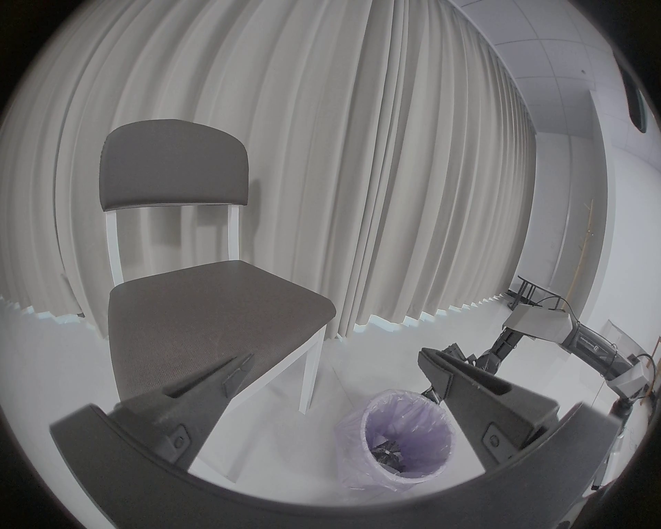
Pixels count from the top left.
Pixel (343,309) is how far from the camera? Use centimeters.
Approximately 82.1 centimeters.
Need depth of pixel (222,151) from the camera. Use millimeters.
I'd say 379 millimeters.
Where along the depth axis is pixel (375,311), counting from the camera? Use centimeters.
107.3 centimeters, roughly.
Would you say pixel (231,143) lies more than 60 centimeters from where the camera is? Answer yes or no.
no
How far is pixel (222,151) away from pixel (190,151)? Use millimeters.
The distance is about 90 millimeters.
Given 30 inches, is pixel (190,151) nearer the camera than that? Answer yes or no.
yes
